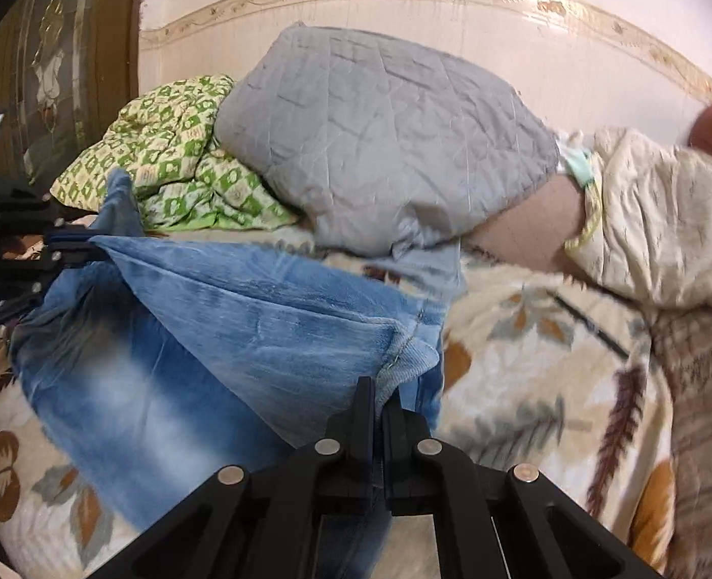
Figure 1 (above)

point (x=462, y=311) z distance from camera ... 351 mm.
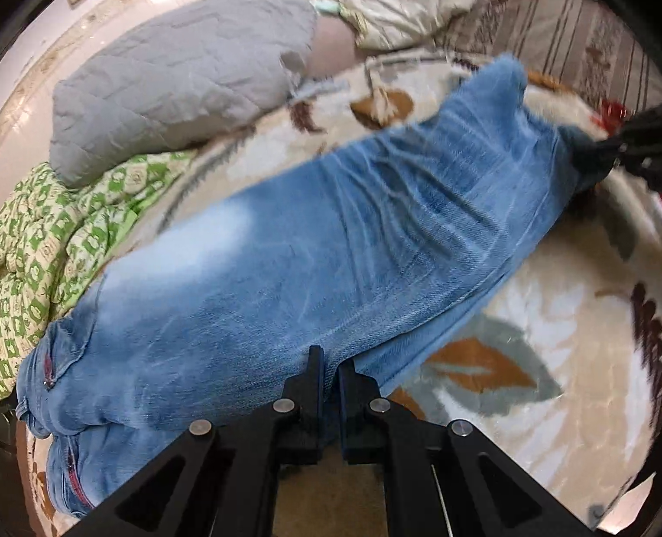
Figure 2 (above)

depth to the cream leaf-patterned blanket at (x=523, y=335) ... 112 mm.
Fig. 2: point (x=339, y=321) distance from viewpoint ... 131 mm.
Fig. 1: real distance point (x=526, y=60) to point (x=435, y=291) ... 619 mm.
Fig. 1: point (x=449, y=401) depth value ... 258 mm.
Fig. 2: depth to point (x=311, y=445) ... 63 mm.
